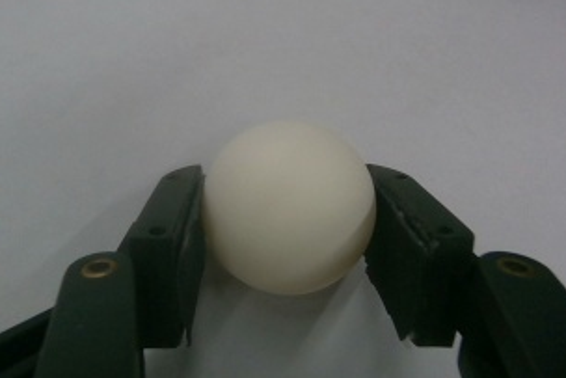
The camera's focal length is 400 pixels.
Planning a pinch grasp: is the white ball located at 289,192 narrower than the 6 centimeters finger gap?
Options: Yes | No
Yes
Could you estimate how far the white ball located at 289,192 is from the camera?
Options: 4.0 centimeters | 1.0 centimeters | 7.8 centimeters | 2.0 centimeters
7.8 centimeters
